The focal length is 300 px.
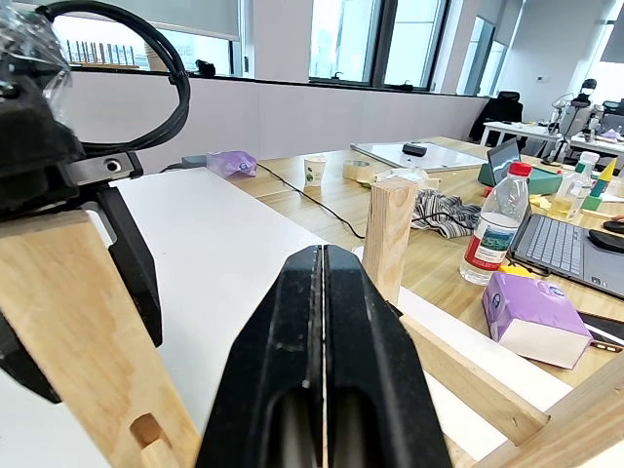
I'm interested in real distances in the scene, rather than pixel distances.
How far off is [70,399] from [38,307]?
0.044 metres

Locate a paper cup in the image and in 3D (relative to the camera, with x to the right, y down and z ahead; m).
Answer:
[315, 171], at (-0.012, -0.195, 0.814)

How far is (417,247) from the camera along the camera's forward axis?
0.583 metres

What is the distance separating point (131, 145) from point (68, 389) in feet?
0.339

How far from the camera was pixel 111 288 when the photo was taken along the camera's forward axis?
118 mm

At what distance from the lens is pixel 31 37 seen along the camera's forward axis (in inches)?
3.41

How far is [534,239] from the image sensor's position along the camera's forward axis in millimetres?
607

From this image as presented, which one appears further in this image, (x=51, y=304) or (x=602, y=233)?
(x=602, y=233)

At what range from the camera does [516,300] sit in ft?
1.211

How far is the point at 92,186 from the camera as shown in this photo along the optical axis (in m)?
0.120

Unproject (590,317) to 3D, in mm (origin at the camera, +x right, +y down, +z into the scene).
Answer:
(389, 109, 423)

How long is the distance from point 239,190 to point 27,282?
0.660m

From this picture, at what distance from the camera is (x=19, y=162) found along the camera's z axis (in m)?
0.075

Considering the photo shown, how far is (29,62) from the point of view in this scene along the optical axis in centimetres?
8.1

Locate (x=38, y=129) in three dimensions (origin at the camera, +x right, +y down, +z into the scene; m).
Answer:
(-0.072, -0.029, 0.075)

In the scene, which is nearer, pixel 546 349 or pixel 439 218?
pixel 546 349

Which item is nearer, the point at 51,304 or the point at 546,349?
the point at 51,304
